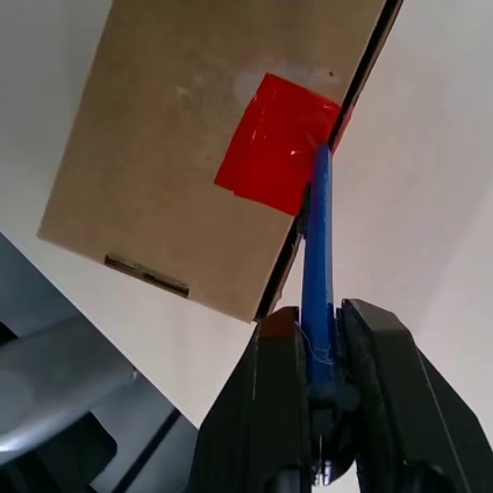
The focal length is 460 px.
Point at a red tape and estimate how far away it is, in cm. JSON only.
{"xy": [288, 119], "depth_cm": 13.6}
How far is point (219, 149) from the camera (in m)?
0.138
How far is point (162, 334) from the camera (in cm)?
22.8
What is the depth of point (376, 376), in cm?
6.9
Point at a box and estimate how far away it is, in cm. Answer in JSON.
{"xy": [136, 204], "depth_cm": 14.1}
